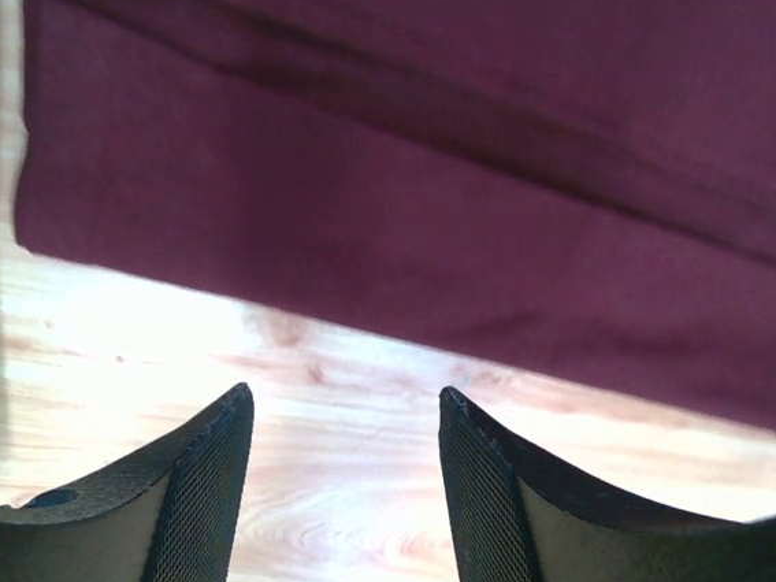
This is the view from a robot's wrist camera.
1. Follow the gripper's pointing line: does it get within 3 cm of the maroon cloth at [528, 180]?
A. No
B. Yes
A
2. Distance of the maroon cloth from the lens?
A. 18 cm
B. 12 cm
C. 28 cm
A
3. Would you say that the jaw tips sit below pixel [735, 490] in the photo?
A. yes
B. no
B
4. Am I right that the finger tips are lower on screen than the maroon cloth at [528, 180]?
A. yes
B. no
A
